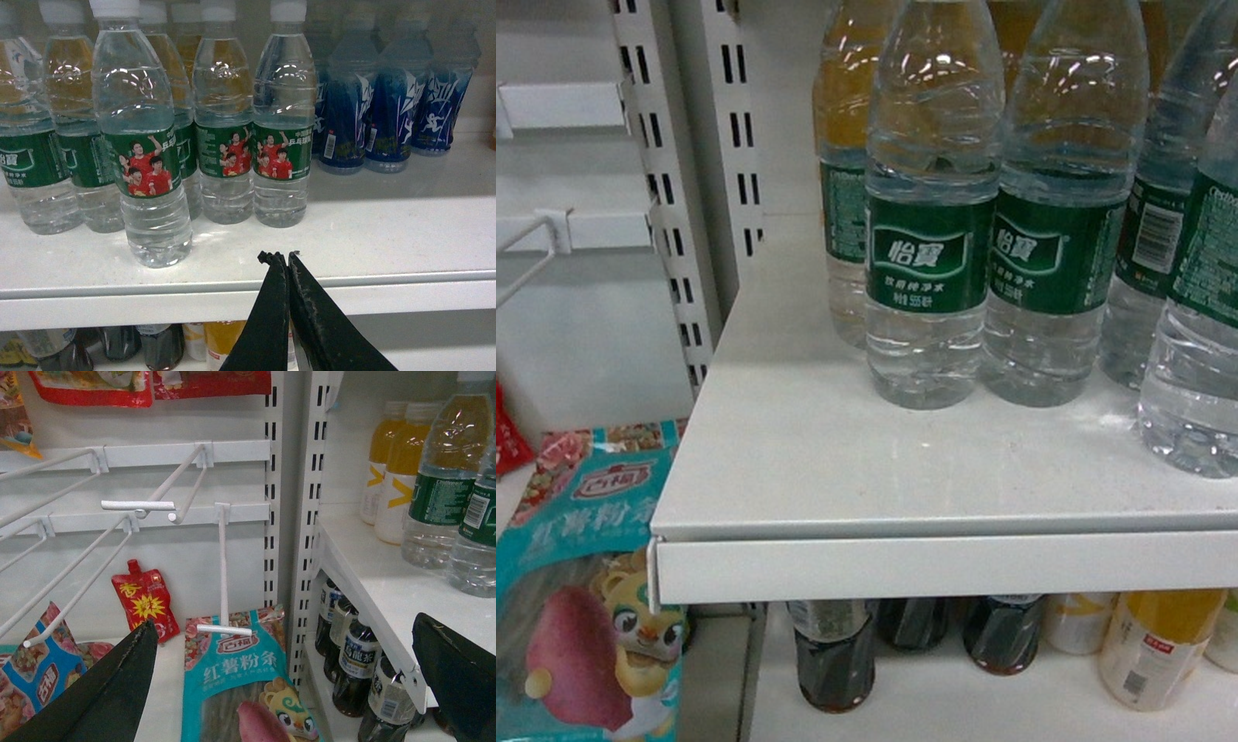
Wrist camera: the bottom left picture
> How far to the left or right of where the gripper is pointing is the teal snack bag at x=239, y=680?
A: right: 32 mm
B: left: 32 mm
B: left: 32 mm
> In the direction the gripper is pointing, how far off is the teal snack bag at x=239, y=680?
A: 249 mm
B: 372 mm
A: 249 mm
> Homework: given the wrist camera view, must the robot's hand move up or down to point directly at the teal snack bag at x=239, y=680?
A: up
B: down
B: down
